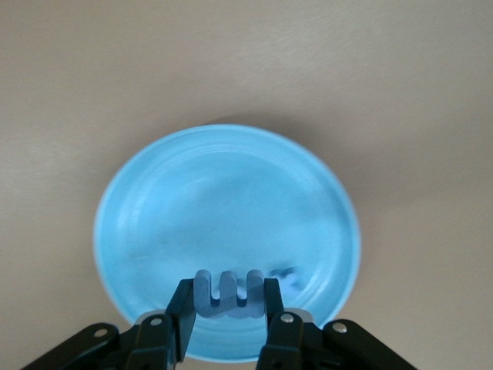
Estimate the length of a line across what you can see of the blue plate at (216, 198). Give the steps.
Actual span ≈ 18.9 cm
Edge pixels: (96, 222), (357, 226)
Apparent span = √((357 - 96)² + (226 - 222)²) = 261 px
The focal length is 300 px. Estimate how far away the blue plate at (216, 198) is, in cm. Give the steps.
Depth = focal length × actual span / apparent span = 300 × 18.9 / 261 = 21.7 cm
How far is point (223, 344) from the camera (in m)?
0.255
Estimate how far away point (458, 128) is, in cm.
21.5
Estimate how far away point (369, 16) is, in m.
0.197
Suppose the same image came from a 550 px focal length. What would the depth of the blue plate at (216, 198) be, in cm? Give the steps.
Depth = focal length × actual span / apparent span = 550 × 18.9 / 261 = 39.8 cm
